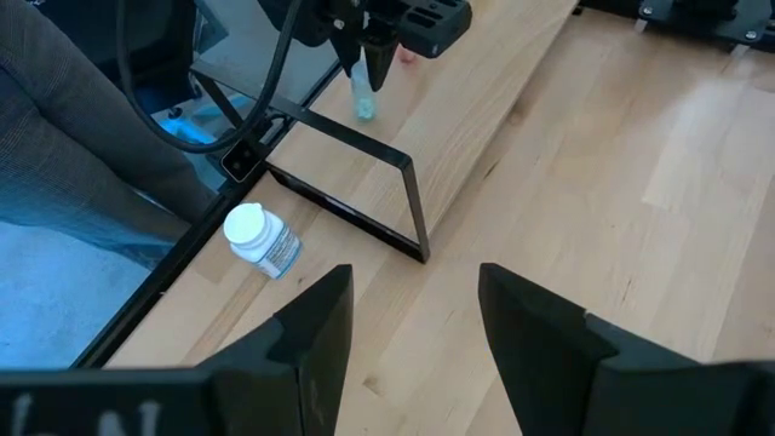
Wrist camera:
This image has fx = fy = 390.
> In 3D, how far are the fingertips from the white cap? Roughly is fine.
I'd put it at 277 millimeters.
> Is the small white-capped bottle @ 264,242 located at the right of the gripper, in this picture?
No.
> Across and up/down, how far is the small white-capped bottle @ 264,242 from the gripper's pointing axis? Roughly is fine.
Move the gripper 124 millimeters to the left and 93 millimeters down.
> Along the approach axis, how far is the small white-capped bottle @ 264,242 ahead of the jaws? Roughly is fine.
228 millimeters.
